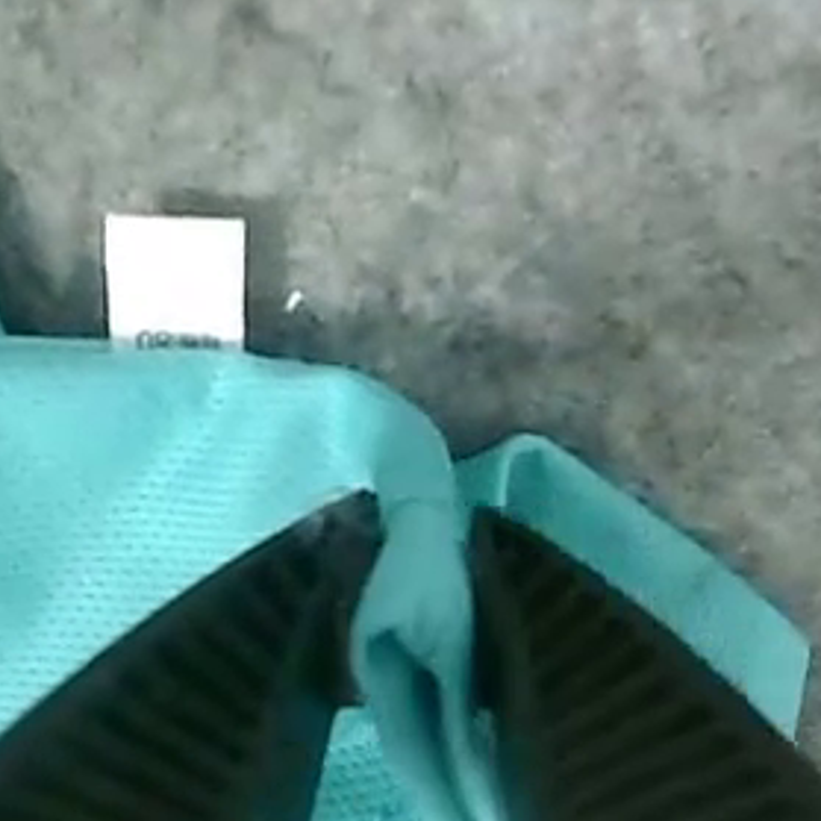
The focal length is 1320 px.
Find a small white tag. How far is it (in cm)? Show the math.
Pixel: (175, 283)
Edge pixels: (104, 282), (245, 282)
Apparent span = 245 - 104 = 141 px
Physical span ≈ 1.4 cm
Depth = focal length · physical span / apparent span = 1320 · 1.4 / 141 = 13.1 cm
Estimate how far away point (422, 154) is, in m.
0.132
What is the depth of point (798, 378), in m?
0.142
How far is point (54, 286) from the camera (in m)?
0.139
